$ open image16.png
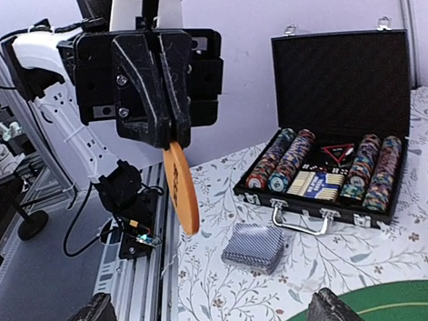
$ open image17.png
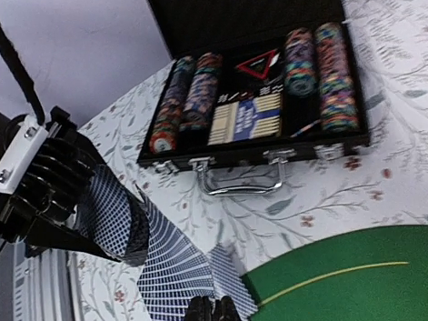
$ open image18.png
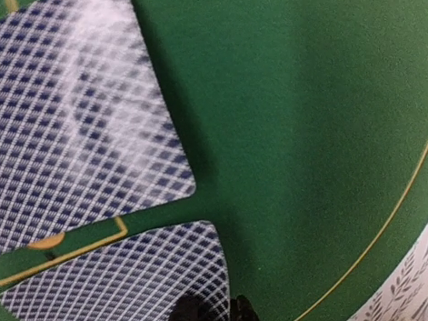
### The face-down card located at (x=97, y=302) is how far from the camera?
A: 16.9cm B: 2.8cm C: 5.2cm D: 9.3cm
D: 9.3cm

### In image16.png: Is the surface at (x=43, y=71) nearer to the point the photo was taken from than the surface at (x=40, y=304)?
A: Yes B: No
A: Yes

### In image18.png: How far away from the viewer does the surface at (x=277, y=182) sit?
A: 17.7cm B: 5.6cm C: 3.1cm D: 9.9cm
D: 9.9cm

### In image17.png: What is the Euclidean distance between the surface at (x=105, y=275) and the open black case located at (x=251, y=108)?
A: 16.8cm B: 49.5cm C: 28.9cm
C: 28.9cm

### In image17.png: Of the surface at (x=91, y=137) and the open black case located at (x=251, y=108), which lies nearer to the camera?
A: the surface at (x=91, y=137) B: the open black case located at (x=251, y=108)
B: the open black case located at (x=251, y=108)

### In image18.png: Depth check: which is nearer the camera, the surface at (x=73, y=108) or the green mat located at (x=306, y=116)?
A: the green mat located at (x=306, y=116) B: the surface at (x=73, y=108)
B: the surface at (x=73, y=108)

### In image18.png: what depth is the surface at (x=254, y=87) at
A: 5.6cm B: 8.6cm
B: 8.6cm

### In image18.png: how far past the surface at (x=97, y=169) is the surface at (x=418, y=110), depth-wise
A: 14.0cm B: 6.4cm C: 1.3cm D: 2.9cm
D: 2.9cm

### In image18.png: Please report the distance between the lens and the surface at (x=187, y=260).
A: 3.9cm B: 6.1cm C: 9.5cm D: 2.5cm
C: 9.5cm

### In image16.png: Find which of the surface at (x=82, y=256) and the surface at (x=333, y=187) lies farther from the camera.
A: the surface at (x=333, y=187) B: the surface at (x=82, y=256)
B: the surface at (x=82, y=256)

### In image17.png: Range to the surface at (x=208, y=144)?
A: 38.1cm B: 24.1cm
A: 38.1cm

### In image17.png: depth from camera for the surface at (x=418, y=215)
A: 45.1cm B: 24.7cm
B: 24.7cm

